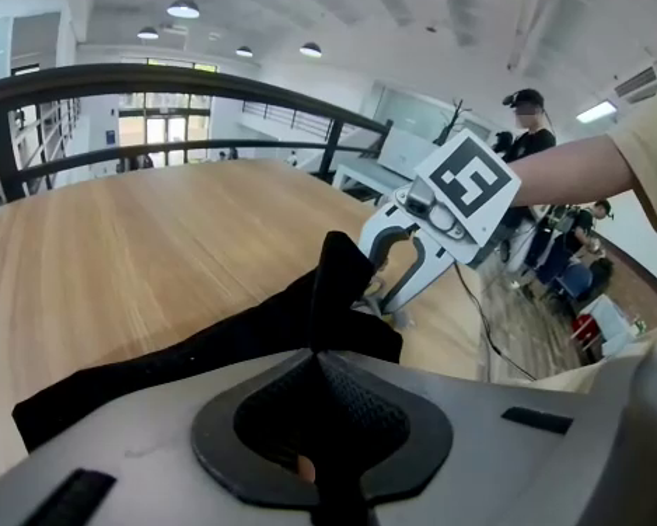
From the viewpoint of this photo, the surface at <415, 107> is 458.2 centimetres away.
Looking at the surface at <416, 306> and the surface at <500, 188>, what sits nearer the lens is the surface at <500, 188>.
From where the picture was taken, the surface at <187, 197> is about 36.7 centimetres away.
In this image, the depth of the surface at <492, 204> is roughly 15.3 centimetres.
